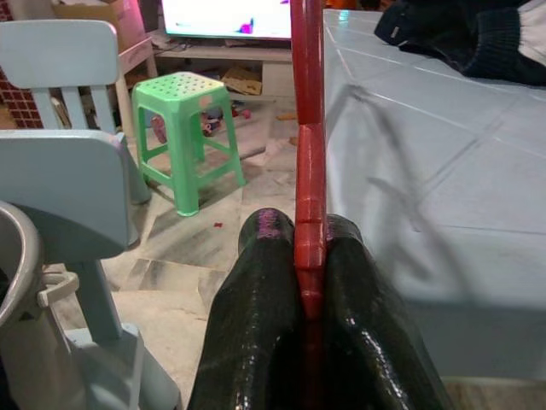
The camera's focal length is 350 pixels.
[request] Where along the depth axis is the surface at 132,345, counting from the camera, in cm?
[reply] 59.0 cm
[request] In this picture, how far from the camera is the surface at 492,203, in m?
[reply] 0.149 m
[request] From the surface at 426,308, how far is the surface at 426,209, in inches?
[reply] 1.9 in
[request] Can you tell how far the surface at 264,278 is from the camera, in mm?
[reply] 64 mm
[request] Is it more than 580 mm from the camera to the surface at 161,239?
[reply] yep
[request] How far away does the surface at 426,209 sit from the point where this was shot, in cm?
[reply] 14.3 cm
